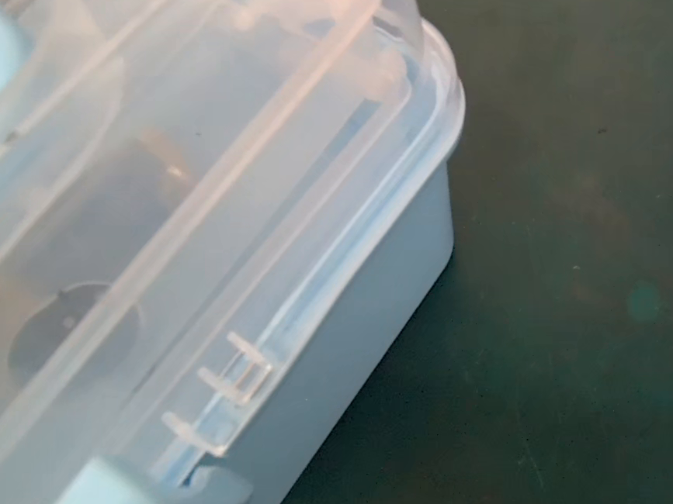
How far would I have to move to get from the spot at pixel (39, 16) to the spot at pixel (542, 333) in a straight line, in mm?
162 millimetres
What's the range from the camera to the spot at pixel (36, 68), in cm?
9.7 centimetres
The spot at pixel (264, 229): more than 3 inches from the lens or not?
yep
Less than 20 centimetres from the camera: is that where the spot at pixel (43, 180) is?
yep
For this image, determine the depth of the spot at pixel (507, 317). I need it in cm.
18.5 centimetres
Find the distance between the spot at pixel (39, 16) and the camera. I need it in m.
0.122 metres
